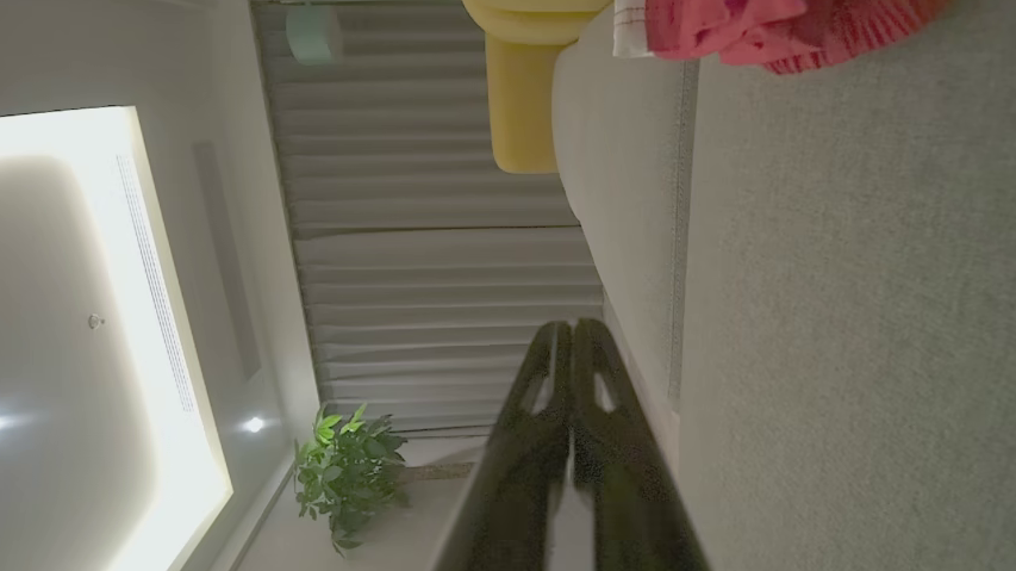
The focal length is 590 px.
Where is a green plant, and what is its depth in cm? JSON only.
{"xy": [351, 463], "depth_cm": 354.8}
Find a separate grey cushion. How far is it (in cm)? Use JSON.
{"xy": [631, 87], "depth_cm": 72.1}
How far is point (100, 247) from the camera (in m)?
2.507
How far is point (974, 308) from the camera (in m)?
0.149
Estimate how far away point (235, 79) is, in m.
3.441
